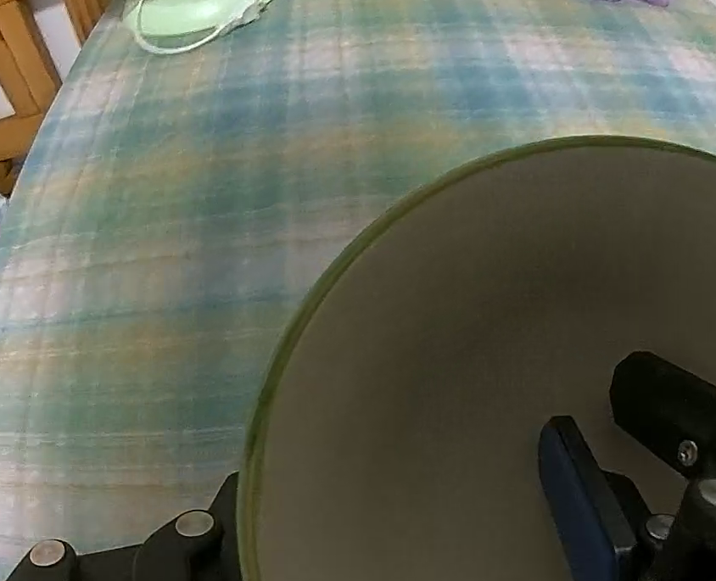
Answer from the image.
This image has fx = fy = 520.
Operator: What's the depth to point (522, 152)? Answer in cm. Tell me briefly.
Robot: I'd say 8.9 cm.
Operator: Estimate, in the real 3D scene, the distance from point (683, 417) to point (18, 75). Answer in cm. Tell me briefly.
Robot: About 81.9 cm, straight-line.
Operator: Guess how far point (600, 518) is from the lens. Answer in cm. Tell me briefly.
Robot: The camera is 7.4 cm from point (600, 518).
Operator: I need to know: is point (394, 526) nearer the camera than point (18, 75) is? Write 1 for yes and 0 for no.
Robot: 1
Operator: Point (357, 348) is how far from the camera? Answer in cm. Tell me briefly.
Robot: Approximately 8.9 cm.
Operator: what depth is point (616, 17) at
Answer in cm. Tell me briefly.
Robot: About 41.9 cm from the camera.
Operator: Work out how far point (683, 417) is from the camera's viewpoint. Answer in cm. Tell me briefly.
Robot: The camera is 8.4 cm from point (683, 417).
